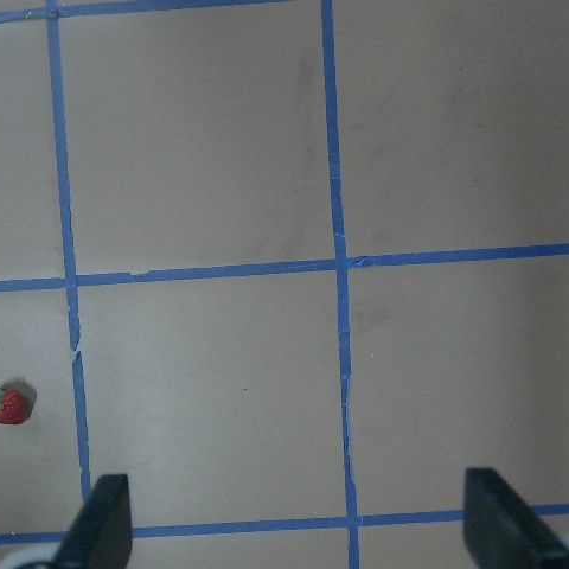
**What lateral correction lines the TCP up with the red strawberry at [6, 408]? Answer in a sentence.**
The side offset from the fingertips to the red strawberry at [6, 408] works out to 22.8 centimeters left.

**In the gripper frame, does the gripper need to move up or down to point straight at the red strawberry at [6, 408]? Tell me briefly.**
Go down.

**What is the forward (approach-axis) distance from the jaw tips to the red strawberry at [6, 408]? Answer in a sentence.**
Counting only the direction the gripper points, the red strawberry at [6, 408] is ahead of the jaw tips by 30.6 centimeters.

